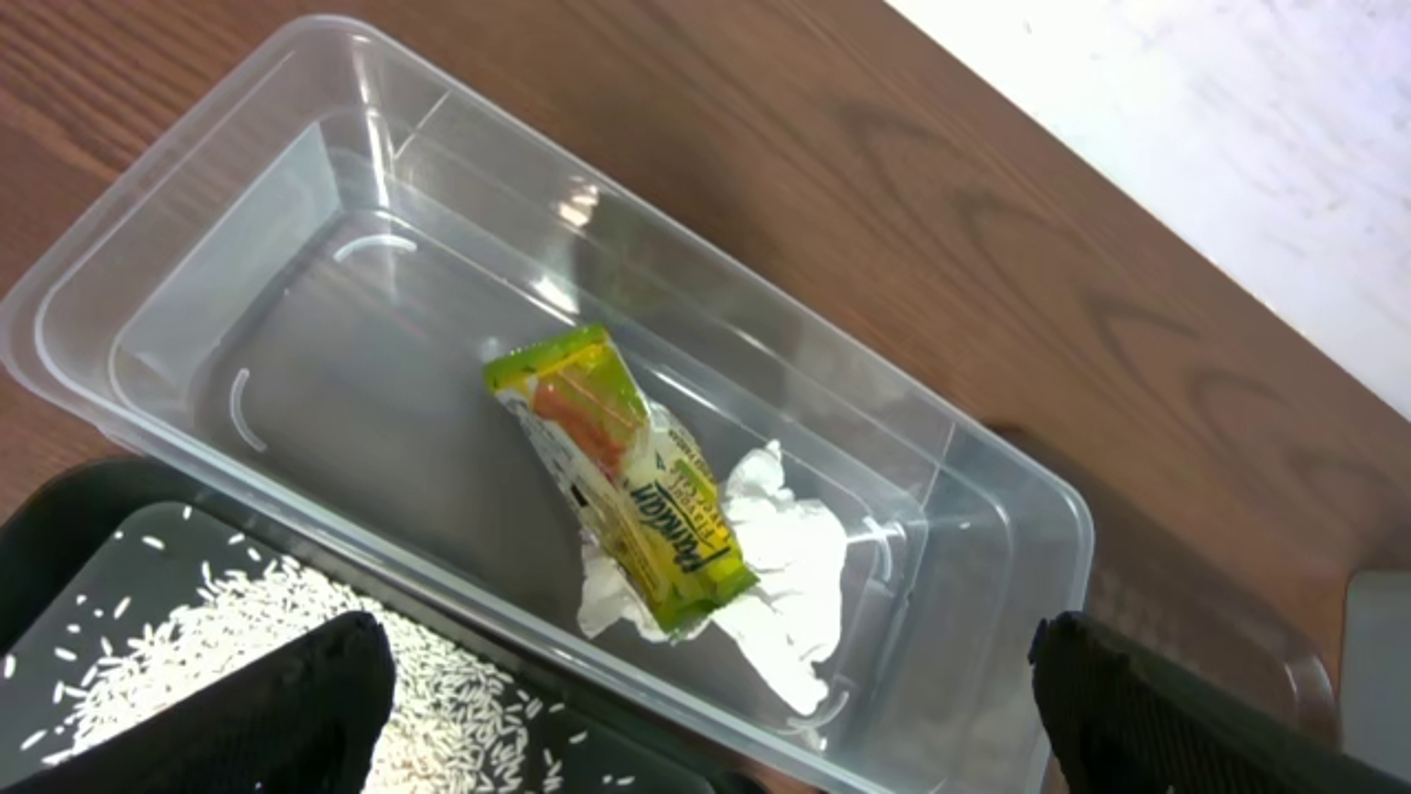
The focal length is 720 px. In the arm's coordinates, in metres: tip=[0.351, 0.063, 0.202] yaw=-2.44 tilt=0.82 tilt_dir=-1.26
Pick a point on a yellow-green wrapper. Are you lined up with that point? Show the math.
Yellow-green wrapper: at (625, 479)
Where the gripper would land if it went straight down: (550, 629)
Gap right in the image ≈ 0.039 m
Gap up in the image ≈ 0.055 m
Image right, in the arm's axes = (cos(yaw), sin(yaw)) = (cos(-2.44), sin(-2.44)) = (-0.764, -0.645)
Image up, in the arm's axes = (-sin(yaw), cos(yaw)) = (0.645, -0.764)
Move = gap right × image right + gap up × image up = 0.039 × (-0.764, -0.645) + 0.055 × (0.645, -0.764) = (0.006, -0.067) m
Goal = tip + move = (0.351, 0.063) + (0.006, -0.067) = (0.357, -0.004) m
Distance to move = √(0.006² + (-0.067)²) = 0.067 m
Lined up (within 0.02 m)? 0.067 ≥ 0.02, so no
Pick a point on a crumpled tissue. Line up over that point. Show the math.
Crumpled tissue: at (783, 585)
Where the gripper would land if it went straight down: (550, 629)
Gap right in the image ≈ 0.107 m
Gap up in the image ≈ 0.015 m
Image right, in the arm's axes = (cos(yaw), sin(yaw)) = (cos(-2.44), sin(-2.44)) = (-0.764, -0.645)
Image up, in the arm's axes = (-sin(yaw), cos(yaw)) = (0.645, -0.764)
Move = gap right × image right + gap up × image up = 0.107 × (-0.764, -0.645) + 0.015 × (0.645, -0.764) = (-0.072, -0.080) m
Goal = tip + move = (0.351, 0.063) + (-0.072, -0.080) = (0.279, -0.017) m
Distance to move = √((-0.072)² + (-0.080)²) = 0.108 m
Lined up already (within 0.02 m)? 0.108 ≥ 0.02, so no
